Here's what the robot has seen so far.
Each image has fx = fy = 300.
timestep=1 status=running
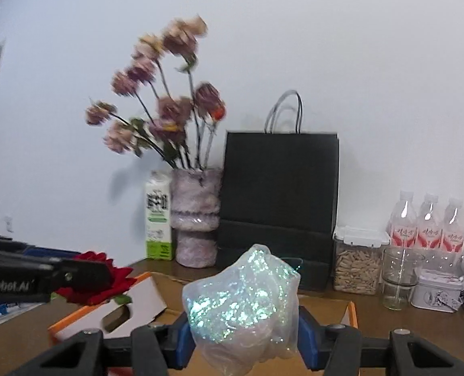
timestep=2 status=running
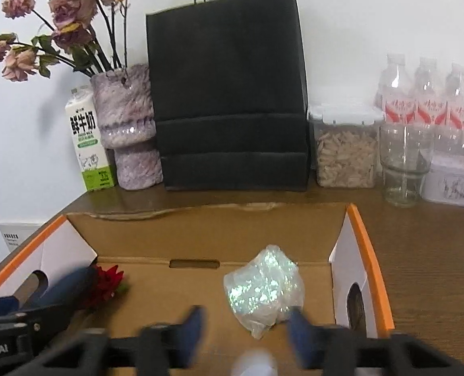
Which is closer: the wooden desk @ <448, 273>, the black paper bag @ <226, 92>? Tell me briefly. The wooden desk is the nearer one.
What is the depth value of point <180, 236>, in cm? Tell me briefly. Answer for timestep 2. I'd say 31.3 cm.
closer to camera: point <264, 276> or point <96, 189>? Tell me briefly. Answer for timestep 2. Looks like point <264, 276>.
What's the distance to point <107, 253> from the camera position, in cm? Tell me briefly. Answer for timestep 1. Depth: 99.9 cm.
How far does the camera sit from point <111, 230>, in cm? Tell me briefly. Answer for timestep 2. I'd say 33.0 cm.
